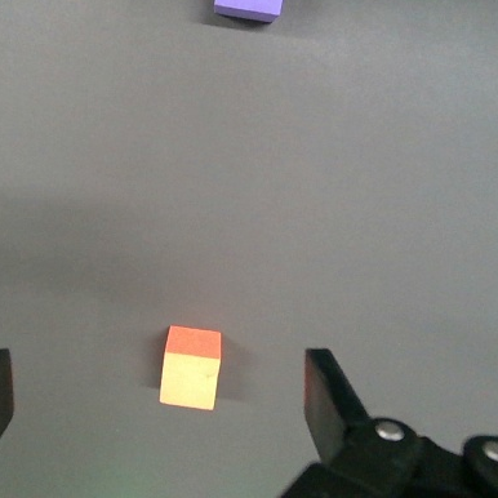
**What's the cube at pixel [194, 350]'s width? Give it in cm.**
5.9

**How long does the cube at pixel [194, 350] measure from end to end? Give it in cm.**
8.4

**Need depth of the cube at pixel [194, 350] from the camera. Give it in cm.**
54.8

